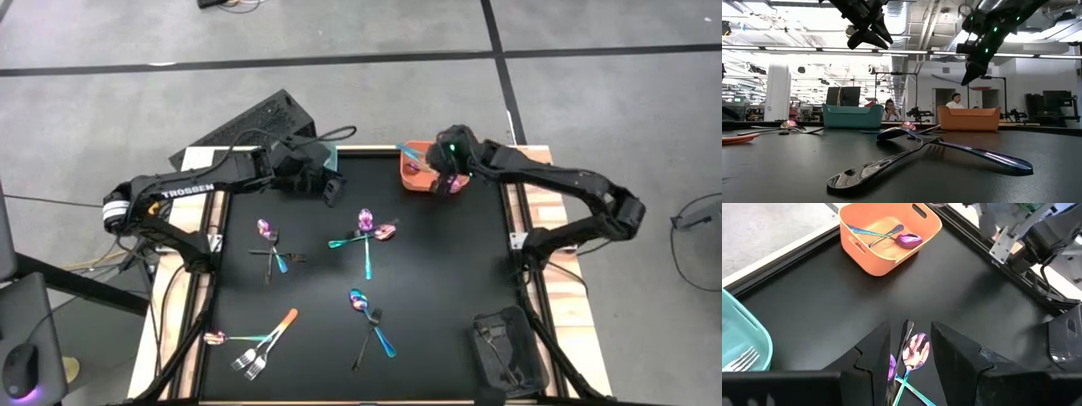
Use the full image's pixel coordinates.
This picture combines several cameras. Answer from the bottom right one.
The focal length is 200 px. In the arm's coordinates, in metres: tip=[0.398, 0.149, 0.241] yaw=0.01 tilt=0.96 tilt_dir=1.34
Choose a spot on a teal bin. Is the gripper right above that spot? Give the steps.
Teal bin: pixel (722, 336)
Where the gripper would land: (848, 390)
Error right in the image ≈ -0.182 m
Error up in the image ≈ 0.059 m
Image right, in the arm's axes = (cos(yaw), sin(yaw)) = (cos(0.01), sin(0.01)) = (1.000, 0.010)
Image up, in the arm's axes = (-sin(yaw), cos(yaw)) = (-0.010, 1.000)
Move = error right × image right + error up × image up = -0.182 × (1.000, 0.010) + 0.059 × (-0.010, 1.000) = (-0.183, 0.057) m
Target = tip + move = (0.398, 0.149) + (-0.183, 0.057) = (0.215, 0.206) m
Distance to move = √((-0.183)² + 0.057²) = 0.192 m
Lined up (within 0.02 m)? 0.192 ≥ 0.02, so no
